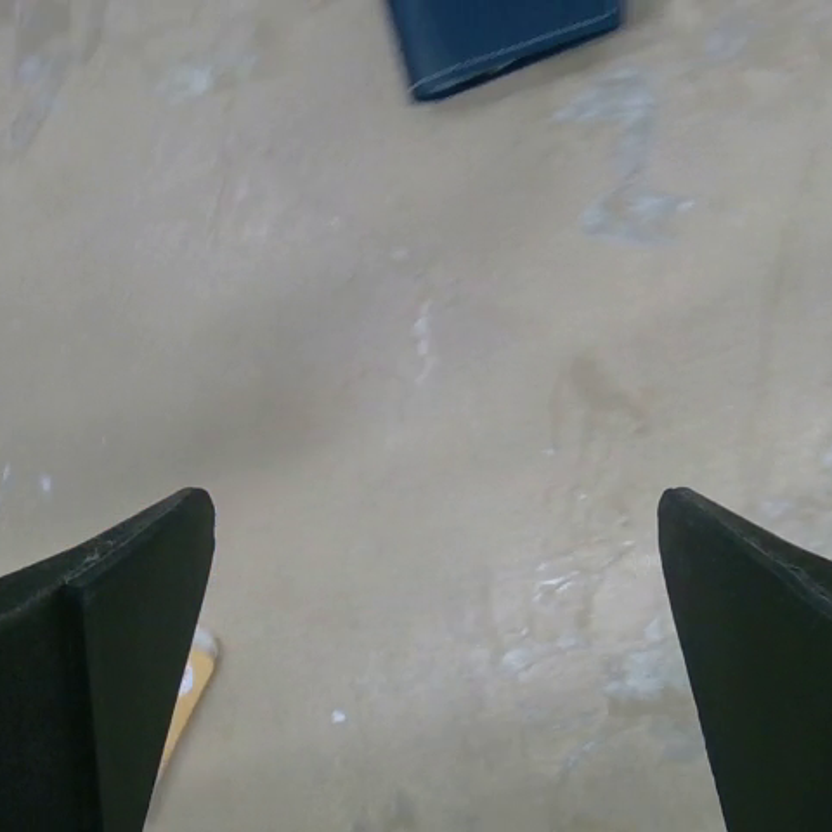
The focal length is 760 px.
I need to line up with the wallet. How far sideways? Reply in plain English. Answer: Roughly 0.4 inches to the right for the wallet.
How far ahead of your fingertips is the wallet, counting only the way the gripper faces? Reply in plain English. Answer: 6.6 inches forward.
